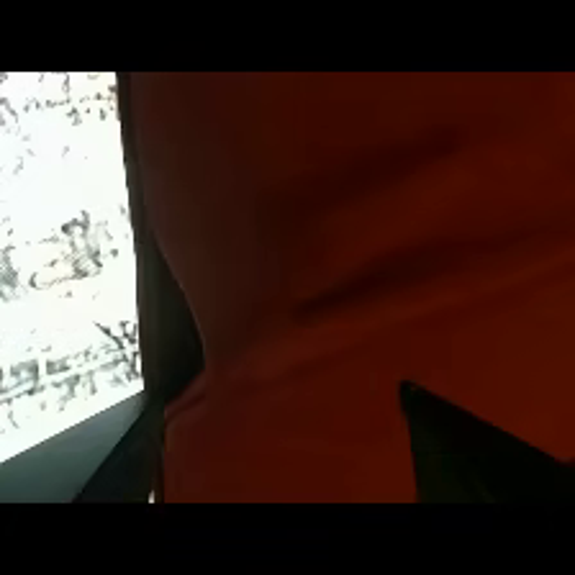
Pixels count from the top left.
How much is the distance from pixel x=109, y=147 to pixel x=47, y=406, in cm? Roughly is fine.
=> 9
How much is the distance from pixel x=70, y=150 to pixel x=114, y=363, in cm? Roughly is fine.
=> 8
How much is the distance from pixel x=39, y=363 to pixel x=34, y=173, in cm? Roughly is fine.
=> 6
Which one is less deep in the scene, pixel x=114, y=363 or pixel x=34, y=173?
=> pixel x=34, y=173
